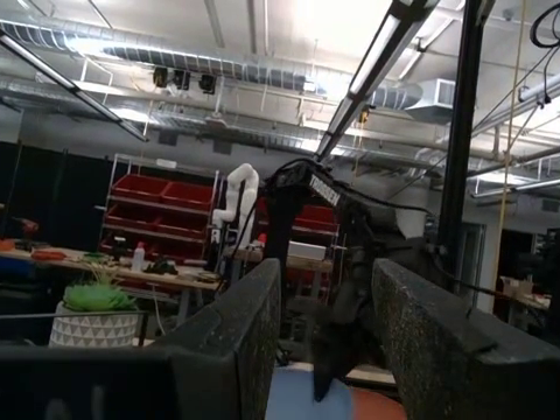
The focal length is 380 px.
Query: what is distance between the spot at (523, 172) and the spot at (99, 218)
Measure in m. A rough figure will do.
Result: 4.8 metres
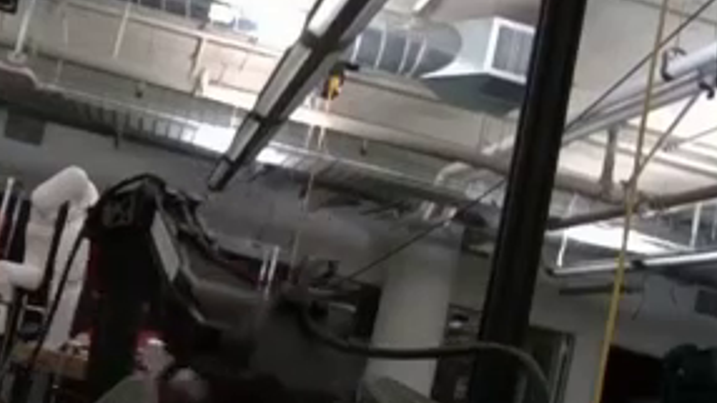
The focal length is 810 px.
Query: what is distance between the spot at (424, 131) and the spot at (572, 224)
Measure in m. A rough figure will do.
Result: 1.0 metres
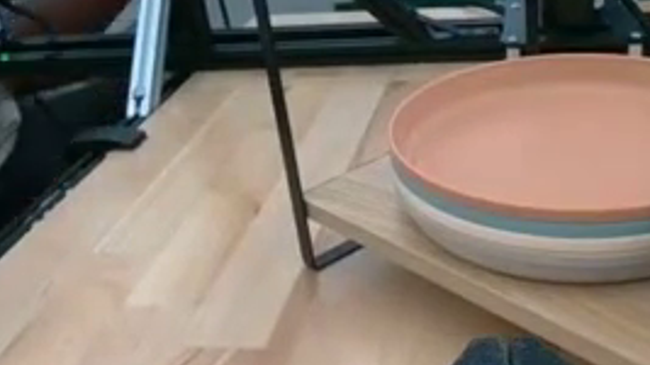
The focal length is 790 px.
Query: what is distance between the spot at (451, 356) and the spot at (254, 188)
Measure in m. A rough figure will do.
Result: 0.2 metres
